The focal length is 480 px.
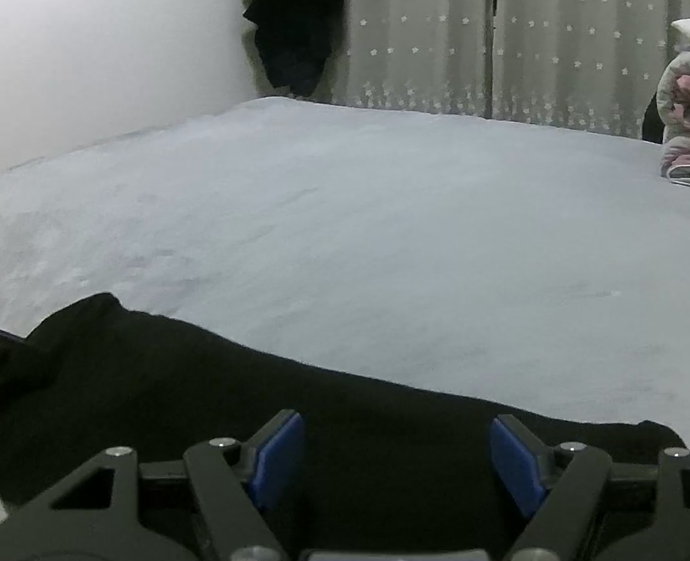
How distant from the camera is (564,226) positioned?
1.494ft

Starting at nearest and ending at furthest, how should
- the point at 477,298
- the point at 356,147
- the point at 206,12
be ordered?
the point at 477,298
the point at 356,147
the point at 206,12

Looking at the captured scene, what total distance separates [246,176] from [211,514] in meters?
0.644

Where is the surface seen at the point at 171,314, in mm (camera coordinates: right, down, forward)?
(-121, 22, 316)

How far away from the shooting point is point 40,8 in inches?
51.47

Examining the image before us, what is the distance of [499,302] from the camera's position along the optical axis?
1.032 ft

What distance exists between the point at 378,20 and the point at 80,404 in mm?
2548

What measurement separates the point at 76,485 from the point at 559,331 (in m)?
0.275

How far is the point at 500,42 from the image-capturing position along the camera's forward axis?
6.692 ft

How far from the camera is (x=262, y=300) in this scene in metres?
0.329

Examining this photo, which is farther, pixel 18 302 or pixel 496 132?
pixel 496 132

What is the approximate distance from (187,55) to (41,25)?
78.6cm

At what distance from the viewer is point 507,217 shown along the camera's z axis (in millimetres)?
483

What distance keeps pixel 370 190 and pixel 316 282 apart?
0.866 feet

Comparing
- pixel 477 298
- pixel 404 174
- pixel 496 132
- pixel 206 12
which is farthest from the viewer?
pixel 206 12

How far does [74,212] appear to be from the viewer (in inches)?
22.56

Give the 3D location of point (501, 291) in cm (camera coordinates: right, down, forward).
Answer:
(11.1, 0.7, 32.8)

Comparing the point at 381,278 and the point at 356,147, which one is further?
the point at 356,147

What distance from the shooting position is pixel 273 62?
2.296 m

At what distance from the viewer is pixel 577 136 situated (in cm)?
108.9

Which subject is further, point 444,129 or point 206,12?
point 206,12

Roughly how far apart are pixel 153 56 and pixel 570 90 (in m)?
1.921

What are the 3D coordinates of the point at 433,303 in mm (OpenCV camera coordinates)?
(59, 16, 315)
